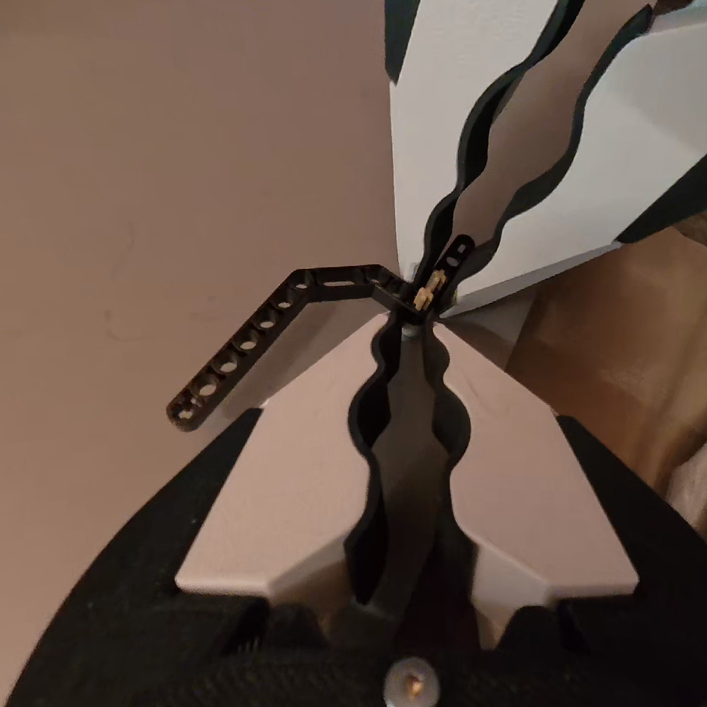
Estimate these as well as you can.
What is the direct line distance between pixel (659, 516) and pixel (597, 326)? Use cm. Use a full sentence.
The distance of pixel (659, 516) from pixel (597, 326) is about 14.5 cm.
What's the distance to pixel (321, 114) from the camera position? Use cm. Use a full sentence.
From where the picture was taken, pixel (321, 114) is about 19.1 cm away.
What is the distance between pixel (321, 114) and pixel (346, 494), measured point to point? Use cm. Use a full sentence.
The vector from pixel (321, 114) to pixel (346, 494) has a length of 16.3 cm.
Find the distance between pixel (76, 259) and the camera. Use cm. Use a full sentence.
The distance between the lens and pixel (76, 259) is 15.6 cm.
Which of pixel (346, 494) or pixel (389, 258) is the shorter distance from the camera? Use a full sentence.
Checking pixel (346, 494) against pixel (389, 258), the one with less depth is pixel (346, 494).
